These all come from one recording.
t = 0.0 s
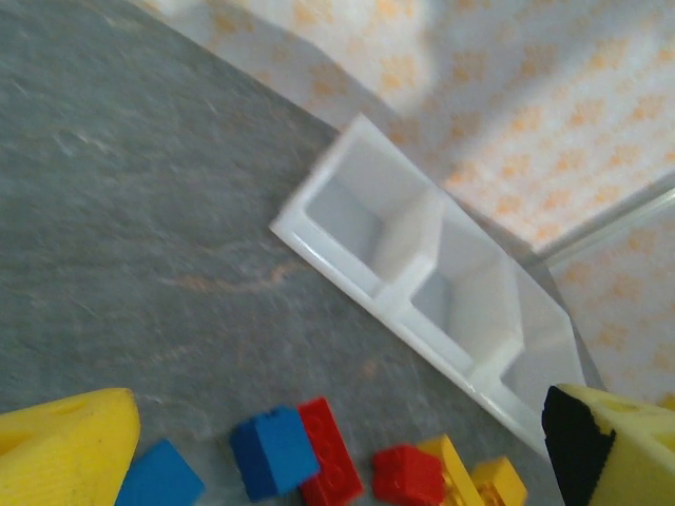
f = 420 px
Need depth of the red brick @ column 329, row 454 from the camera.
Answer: 0.265 meters
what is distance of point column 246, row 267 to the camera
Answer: 0.332 meters
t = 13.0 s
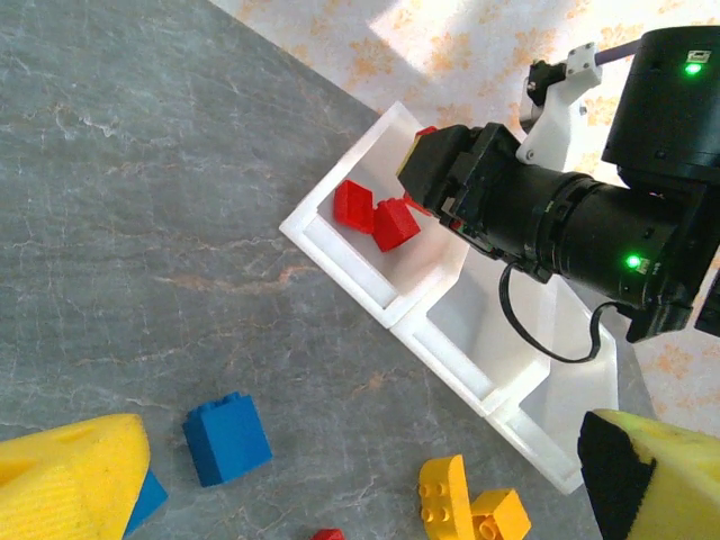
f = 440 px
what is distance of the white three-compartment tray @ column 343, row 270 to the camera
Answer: 0.347 meters
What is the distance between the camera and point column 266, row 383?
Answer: 0.303 meters
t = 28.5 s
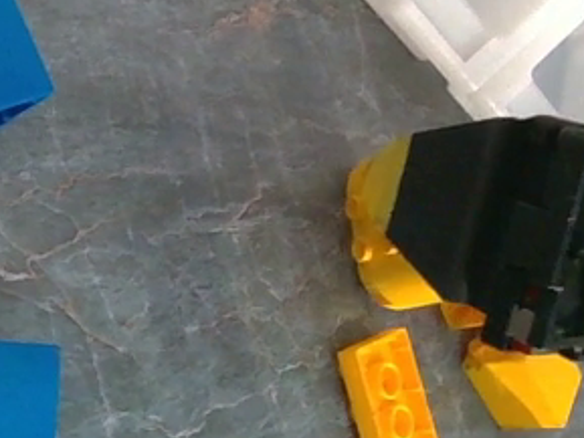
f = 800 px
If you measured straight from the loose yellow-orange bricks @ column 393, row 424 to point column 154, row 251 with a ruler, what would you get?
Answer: 0.111 meters
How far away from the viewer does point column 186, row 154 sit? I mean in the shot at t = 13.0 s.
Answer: 0.343 meters
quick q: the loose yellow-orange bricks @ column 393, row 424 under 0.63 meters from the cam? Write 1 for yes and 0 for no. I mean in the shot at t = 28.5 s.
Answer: 1
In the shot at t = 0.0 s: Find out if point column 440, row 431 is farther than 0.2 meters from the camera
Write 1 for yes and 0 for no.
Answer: 1
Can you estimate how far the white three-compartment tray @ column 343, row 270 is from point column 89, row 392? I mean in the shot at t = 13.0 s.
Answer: 0.186 meters
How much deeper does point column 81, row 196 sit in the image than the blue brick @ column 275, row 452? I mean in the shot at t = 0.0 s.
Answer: 0.043 meters
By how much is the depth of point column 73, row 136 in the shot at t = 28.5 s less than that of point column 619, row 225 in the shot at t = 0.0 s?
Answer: 0.555 meters
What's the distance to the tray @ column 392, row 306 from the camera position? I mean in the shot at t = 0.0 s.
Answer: 0.360 meters
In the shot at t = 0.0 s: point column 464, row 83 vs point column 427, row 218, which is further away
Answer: Point column 464, row 83
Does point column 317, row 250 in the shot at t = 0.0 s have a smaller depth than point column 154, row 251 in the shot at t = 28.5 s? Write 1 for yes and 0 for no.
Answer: 0
